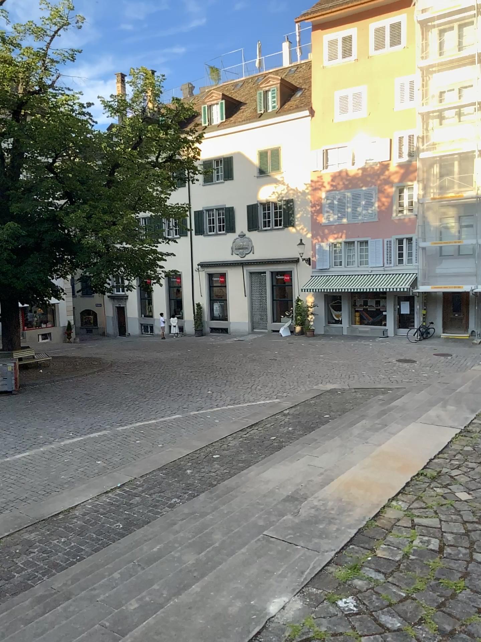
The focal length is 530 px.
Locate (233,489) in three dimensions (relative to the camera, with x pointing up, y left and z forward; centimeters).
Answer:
(-137, 5, 419)

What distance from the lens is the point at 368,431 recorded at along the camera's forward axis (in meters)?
4.38

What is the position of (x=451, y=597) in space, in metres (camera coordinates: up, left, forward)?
(-1.05, -0.79, 1.99)

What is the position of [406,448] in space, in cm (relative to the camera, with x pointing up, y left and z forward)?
(-86, -106, 340)

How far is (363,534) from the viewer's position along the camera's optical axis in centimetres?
243

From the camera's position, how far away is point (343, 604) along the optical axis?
1.92m

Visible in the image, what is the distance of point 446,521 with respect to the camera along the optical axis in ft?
8.32

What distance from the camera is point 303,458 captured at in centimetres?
434

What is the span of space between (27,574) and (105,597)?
70.0 inches

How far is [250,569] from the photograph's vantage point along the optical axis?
2.17 meters

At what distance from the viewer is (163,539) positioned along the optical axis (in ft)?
11.0

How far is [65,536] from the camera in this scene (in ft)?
15.6

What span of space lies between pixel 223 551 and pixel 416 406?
261 cm

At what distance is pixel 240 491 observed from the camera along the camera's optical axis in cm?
390
